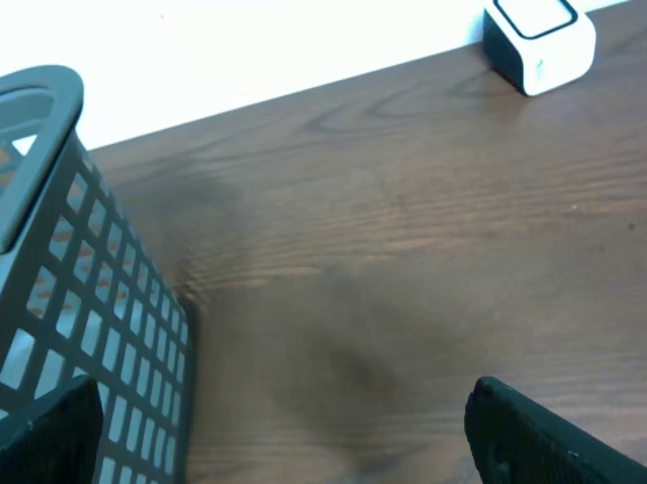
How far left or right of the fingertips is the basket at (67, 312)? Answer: Close to 11.9 centimeters to the left.
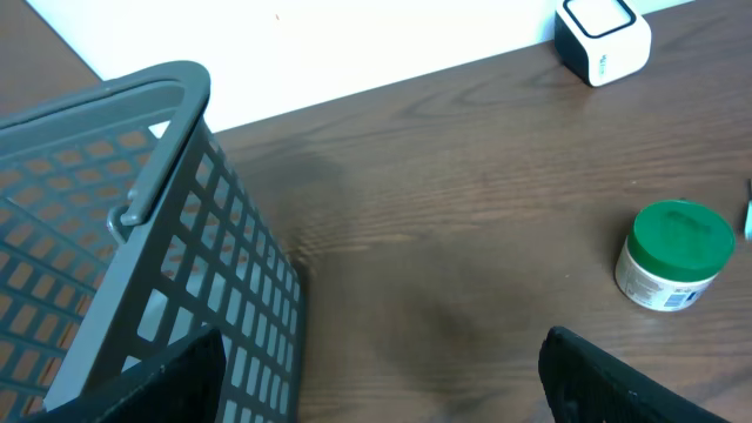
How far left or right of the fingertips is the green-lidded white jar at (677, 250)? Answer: Close to 23.3 centimeters to the right.
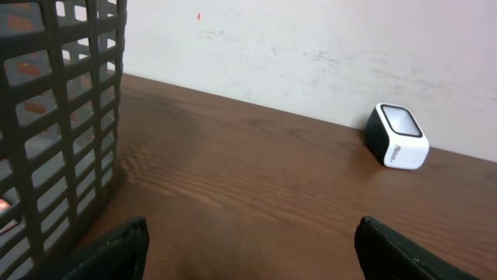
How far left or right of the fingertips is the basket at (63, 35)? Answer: Close to 10.6 centimeters to the left.
